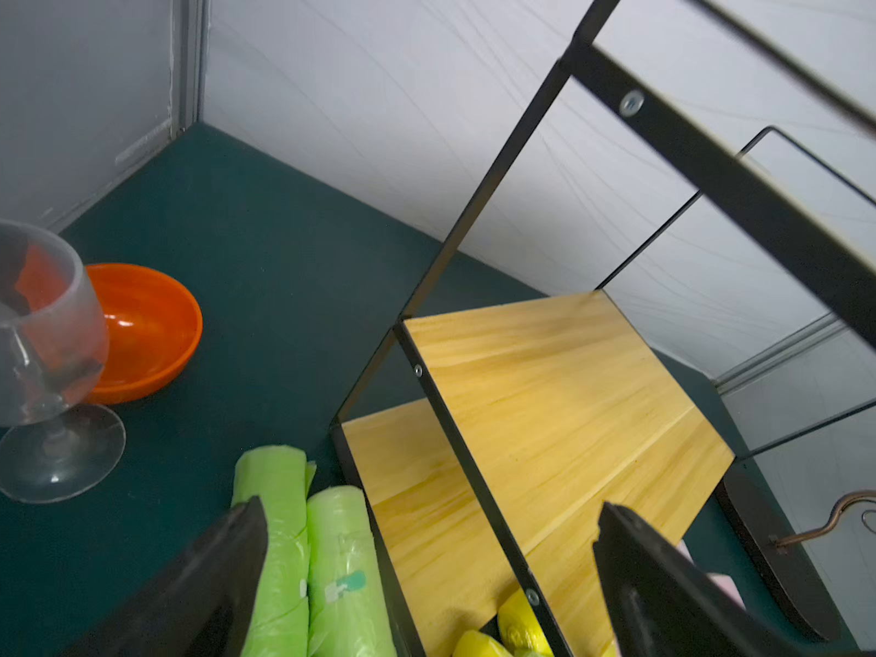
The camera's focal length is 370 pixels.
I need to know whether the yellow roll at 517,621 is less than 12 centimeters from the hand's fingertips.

No.

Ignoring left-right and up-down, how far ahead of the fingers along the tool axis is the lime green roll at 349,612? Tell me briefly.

About 7.3 centimeters along the axis.

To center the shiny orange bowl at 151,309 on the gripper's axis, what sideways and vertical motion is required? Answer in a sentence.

Go 24.2 centimeters to the left and 4.9 centimeters down.

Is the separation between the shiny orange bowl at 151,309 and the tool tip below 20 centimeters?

No.

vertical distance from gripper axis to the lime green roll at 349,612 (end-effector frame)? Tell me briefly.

Should be 18.7 centimeters down.

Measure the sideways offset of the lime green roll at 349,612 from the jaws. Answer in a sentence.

My estimate is 5.6 centimeters to the left.

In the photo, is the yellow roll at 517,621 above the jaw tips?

No.

